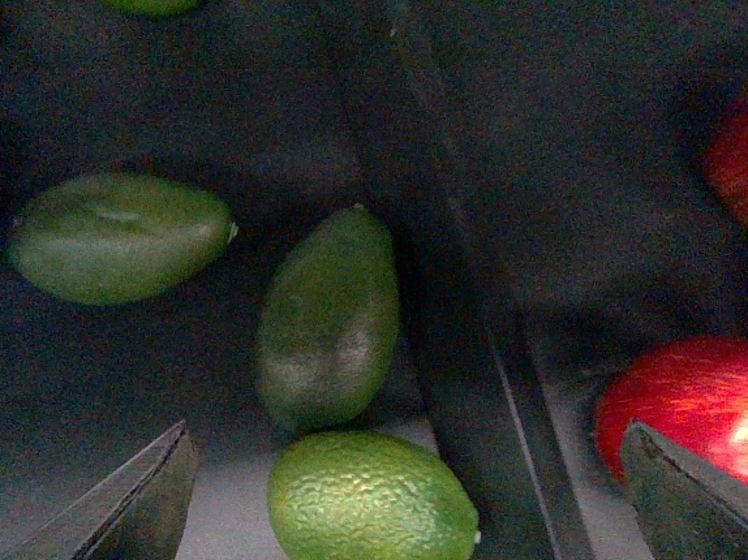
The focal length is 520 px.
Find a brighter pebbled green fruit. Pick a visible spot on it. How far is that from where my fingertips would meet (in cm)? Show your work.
Where the fingertips would meet: at (394, 435), depth ~ 10.0 cm
Brighter pebbled green fruit: at (374, 508), depth ~ 17.7 cm
Forward = object depth - fingertip depth = 17.7 - 10.0 = 7.7 cm
Right of the fingertips ~ -0.1 cm
Down from the fingertips ~ 4.3 cm
Total distance = sqrt(forward**2 + right**2 + down**2) = sqrt(7.7**2 + (-0.1)**2 + 4.3**2) = 8.8 cm
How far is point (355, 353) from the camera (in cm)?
19.4
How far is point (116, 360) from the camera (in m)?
0.24
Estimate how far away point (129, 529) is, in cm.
7.8
